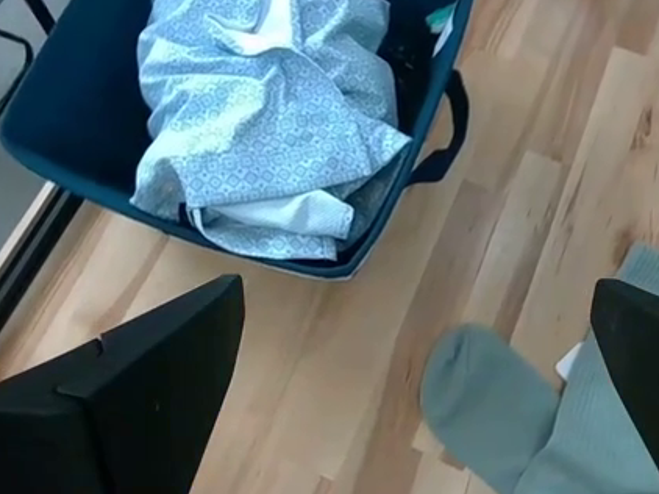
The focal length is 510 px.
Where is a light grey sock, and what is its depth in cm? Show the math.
Position in the image: (486, 397)
Edge pixels: (429, 357), (540, 449)
Size in pixels = √((540 − 429)² + (449 − 357)²) = 144 px
Physical size ≈ 11.0 cm
Depth = focal length × physical size / size in pixels = 510 × 11.0 / 144 = 39.0 cm
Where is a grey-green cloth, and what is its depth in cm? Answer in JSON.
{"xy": [548, 451], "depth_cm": 39.2}
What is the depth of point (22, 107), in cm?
36.3
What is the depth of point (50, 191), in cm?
46.6
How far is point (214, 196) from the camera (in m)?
0.31
